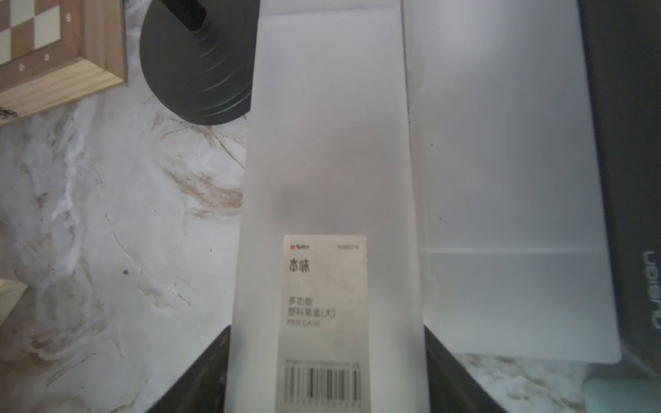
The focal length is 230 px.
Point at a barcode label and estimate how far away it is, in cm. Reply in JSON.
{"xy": [313, 384], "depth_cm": 6.9}
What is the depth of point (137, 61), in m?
0.189
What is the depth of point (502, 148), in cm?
12.6
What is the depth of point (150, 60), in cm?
16.7
